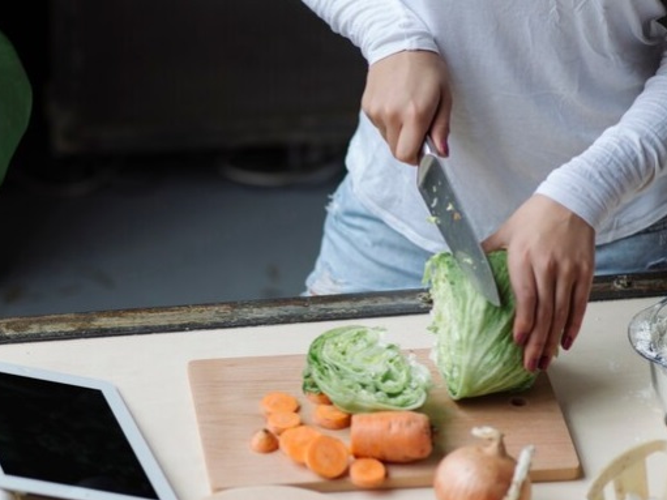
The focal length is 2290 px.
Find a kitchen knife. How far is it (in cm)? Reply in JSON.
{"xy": [453, 223], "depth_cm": 225.8}
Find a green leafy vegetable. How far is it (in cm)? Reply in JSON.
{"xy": [474, 330], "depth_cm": 224.1}
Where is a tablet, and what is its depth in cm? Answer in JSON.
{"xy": [54, 434], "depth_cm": 213.9}
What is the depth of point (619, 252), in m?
2.569
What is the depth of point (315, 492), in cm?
213.5
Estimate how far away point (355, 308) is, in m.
2.426
